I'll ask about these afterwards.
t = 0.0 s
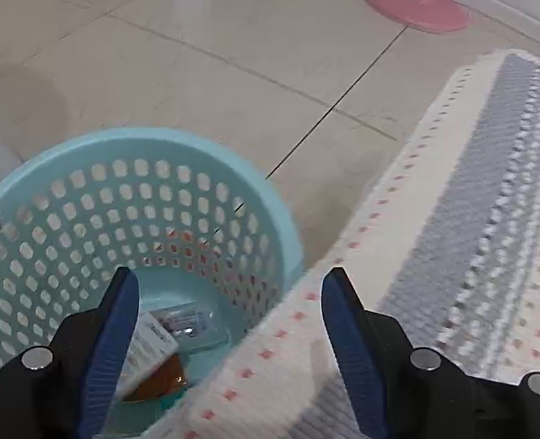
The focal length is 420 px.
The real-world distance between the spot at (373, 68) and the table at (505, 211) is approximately 85.8 cm.
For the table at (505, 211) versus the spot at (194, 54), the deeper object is the spot at (194, 54).
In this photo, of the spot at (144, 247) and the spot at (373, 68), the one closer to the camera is the spot at (144, 247).
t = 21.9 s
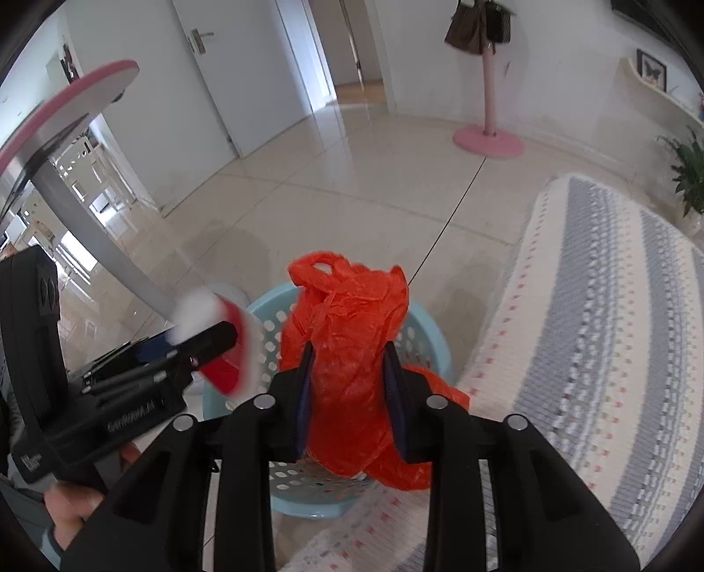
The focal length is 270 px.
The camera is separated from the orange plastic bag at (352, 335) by 11.5 cm.
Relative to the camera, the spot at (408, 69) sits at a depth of 119.3 cm.
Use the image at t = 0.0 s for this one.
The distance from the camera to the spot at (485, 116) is 28.4 cm.
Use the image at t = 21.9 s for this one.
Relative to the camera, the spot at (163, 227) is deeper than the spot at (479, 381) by 114.4 cm.
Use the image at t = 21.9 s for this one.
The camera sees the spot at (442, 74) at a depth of 110.6 cm.
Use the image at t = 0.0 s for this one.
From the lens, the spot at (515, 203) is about 23.8 cm away.
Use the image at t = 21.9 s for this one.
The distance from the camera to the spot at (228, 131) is 144.0 cm.
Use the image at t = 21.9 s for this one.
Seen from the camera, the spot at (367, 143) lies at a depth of 129.5 cm.
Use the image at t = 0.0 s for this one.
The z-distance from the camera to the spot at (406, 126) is 87.2 cm.
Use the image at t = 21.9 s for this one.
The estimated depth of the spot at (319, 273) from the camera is 15.1 cm.
